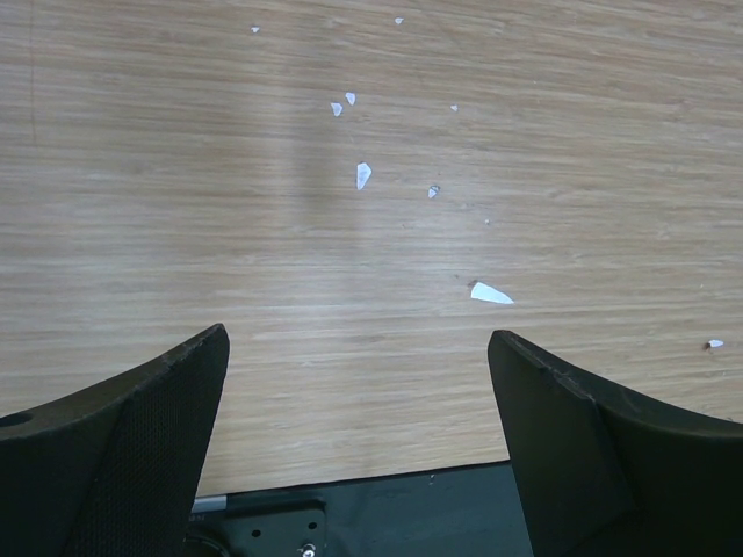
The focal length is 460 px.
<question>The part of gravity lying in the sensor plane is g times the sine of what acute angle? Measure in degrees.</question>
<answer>Approx. 21 deg.</answer>
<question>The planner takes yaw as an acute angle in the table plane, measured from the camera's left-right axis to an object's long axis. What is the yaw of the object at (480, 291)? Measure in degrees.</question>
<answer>Approx. 13 deg.</answer>
